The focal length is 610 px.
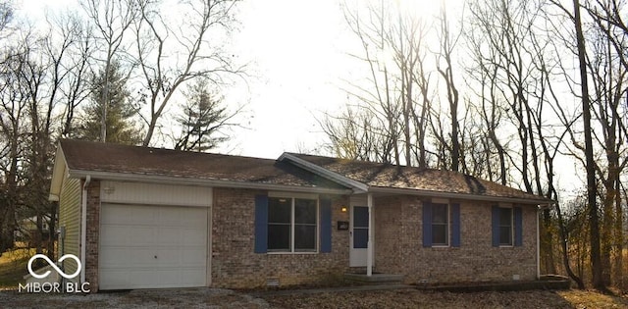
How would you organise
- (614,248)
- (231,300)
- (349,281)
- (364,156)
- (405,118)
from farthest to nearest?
(364,156), (405,118), (614,248), (349,281), (231,300)

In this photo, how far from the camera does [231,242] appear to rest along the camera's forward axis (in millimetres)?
13586

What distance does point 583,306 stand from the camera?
14.8 m

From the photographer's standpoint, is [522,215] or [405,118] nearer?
[522,215]

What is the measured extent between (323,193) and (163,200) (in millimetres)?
3986

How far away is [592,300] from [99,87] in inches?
863

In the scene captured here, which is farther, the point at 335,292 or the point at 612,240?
the point at 612,240

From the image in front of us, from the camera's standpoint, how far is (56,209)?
87.0 feet

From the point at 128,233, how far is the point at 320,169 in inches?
216

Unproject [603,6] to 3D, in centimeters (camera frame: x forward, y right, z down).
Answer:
(1753, 829, -424)

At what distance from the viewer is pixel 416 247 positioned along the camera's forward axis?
15.8 meters

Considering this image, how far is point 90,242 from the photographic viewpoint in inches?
470

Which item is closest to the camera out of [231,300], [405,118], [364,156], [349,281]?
[231,300]

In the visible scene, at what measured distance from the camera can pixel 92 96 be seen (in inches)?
1155

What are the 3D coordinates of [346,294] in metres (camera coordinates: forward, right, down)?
(13.14, 0.70, 3.01)

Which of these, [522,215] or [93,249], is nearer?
[93,249]

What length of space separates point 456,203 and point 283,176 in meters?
4.94

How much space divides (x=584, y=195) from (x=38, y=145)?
21.5 metres

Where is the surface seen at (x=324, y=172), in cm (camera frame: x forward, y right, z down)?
(1599, 27, 46)

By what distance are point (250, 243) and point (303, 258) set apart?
5.01 feet

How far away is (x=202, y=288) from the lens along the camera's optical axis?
13000mm

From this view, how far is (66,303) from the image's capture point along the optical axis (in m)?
10.5

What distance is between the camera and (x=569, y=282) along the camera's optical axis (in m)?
18.2
